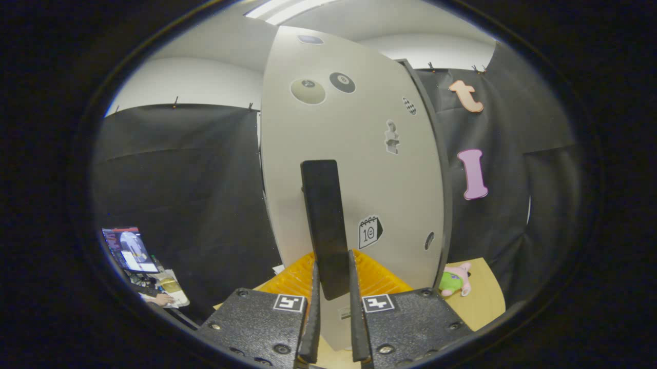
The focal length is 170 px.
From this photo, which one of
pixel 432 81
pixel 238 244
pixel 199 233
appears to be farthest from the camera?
pixel 238 244

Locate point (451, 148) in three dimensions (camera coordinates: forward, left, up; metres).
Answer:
(0.707, -0.625, 0.258)

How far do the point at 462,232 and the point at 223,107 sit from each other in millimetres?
1917

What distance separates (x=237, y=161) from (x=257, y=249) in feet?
2.58

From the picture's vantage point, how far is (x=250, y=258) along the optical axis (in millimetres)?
1074

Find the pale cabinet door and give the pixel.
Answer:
(359,154)

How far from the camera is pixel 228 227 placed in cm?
100.5

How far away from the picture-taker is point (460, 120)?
64.3cm

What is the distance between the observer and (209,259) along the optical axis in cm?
85.1

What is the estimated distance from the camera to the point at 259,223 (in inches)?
46.72

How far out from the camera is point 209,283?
78.4 centimetres

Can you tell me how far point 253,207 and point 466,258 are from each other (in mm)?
1514

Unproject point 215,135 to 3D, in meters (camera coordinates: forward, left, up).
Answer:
(0.943, 0.865, 0.472)

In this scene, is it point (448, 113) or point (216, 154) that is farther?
point (216, 154)

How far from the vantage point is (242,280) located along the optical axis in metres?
0.98

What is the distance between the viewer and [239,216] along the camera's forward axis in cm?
107.7

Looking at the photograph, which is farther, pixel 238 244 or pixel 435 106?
pixel 238 244

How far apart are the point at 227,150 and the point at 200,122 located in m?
0.36
